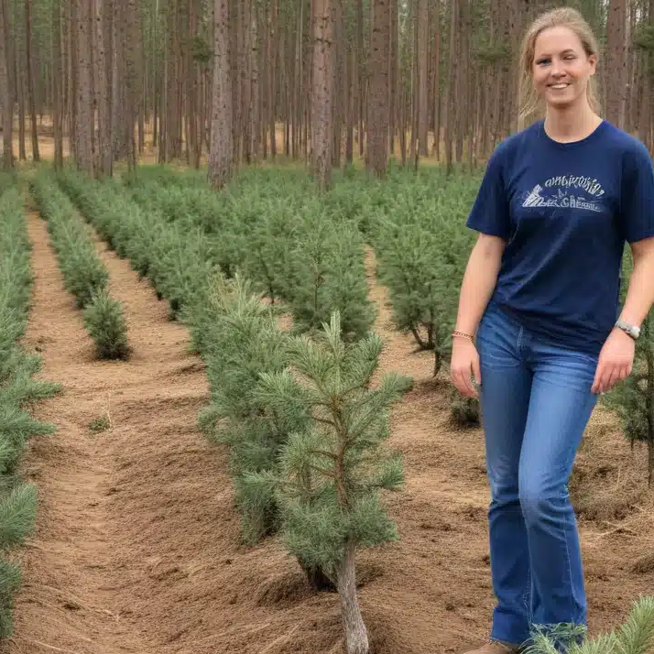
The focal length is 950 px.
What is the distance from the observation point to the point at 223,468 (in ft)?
18.3

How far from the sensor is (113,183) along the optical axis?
2571 cm

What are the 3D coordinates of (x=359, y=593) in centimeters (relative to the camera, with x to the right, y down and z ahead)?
(13, 107, 387)

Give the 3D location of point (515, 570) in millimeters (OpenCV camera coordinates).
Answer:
(612, 789, 3094)

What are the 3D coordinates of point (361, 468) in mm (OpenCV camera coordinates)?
(119, 484, 3279)

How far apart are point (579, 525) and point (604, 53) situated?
68.3 feet

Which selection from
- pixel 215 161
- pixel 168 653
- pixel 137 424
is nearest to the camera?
pixel 168 653

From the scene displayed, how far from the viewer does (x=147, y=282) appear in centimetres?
1337

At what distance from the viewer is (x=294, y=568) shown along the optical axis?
161 inches

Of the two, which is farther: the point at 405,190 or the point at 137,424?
the point at 405,190

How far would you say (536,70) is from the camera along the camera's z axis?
113 inches

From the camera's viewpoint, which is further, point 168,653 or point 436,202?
point 436,202

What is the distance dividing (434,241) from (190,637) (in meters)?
5.28

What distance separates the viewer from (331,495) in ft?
10.7

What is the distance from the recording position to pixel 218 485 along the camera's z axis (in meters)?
5.35

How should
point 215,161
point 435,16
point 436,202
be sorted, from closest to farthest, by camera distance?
point 436,202 → point 215,161 → point 435,16

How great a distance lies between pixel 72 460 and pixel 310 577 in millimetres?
2558

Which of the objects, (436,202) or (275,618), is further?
(436,202)

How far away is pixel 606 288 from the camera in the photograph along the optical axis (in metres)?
2.85

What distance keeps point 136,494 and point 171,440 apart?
0.87 m

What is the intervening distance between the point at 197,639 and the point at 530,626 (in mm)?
1325

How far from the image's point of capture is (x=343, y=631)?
3.41 metres

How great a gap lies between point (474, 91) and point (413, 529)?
39120mm
